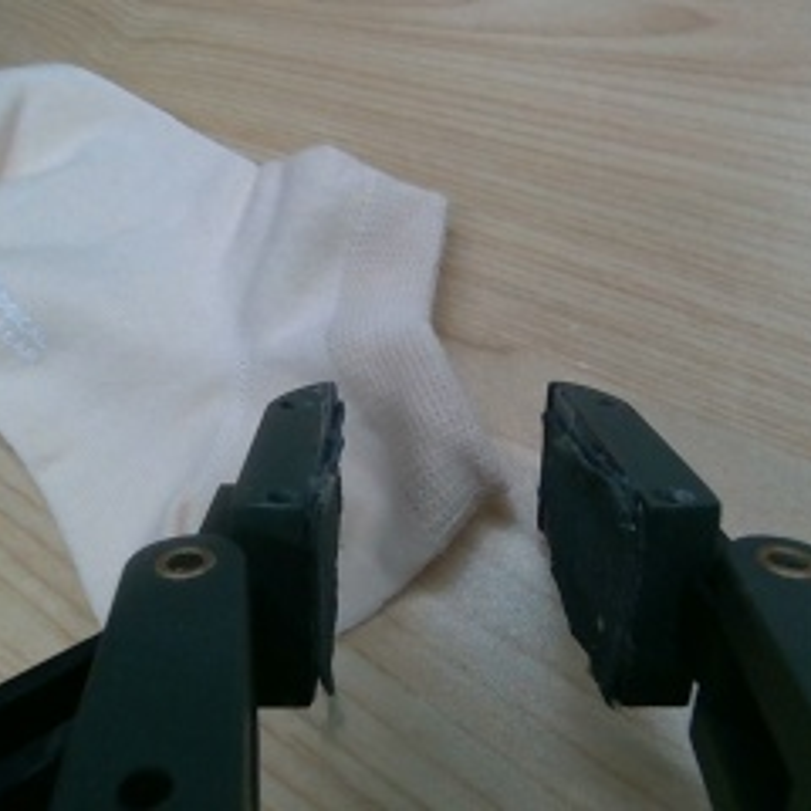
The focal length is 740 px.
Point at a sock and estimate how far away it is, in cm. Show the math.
Location: (130, 278)
Edge pixels: (18, 453), (359, 164)
Size in the image = √((359 - 18)² + (453 - 164)²) = 447 px
Actual size ≈ 8.7 cm
Distance from the camera = focal length × actual size / size in the image = 740 × 8.7 / 447 = 14.4 cm
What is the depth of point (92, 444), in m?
0.140
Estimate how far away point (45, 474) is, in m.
0.138
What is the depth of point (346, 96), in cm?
17.2
